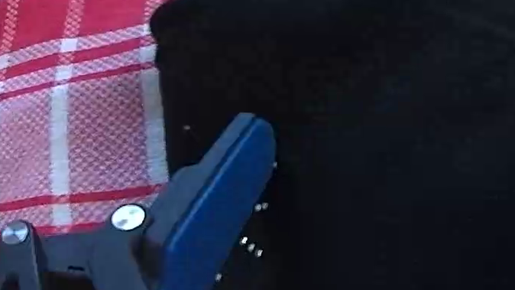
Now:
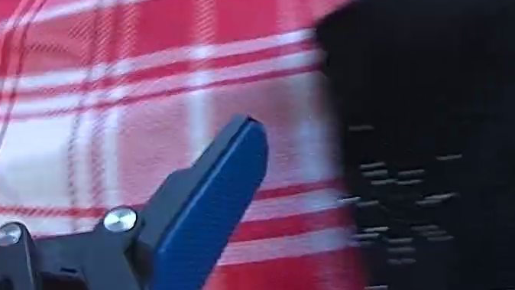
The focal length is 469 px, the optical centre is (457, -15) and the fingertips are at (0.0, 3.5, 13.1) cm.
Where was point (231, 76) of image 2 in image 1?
[92, 70]
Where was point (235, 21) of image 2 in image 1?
[103, 11]
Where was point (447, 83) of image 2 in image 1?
[282, 80]
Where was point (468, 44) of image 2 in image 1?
[305, 38]
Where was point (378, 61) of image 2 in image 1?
[215, 56]
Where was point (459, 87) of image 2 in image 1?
[295, 85]
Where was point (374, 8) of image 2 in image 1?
out of view
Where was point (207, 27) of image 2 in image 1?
[76, 19]
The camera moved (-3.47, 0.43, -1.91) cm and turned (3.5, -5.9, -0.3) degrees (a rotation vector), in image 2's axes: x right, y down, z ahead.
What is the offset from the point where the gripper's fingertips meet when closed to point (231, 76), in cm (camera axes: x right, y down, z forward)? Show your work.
Match in image 1: (92, 70)
Lens distortion: too large to triangulate
Estimated depth ≈ 16.2 cm
Right of the camera ≈ -8.6 cm
Down from the camera ≈ 3.5 cm
From the fingertips = (right, down, depth) − fingertips = (-8.6, 3.5, 16.2) − (0.0, 3.5, 13.1) = (-8.6, 0.0, 3.1) cm
Between the fingers? no
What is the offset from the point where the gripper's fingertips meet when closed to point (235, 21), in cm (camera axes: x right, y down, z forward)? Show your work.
Match in image 1: (103, 11)
Lens distortion: too large to triangulate
Estimated depth ≈ 18.4 cm
Right of the camera ≈ -9.5 cm
Down from the camera ≈ 1.5 cm
From the fingertips = (right, down, depth) − fingertips = (-9.5, 1.5, 18.4) − (0.0, 3.5, 13.1) = (-9.5, -2.0, 5.3) cm
Between the fingers? no
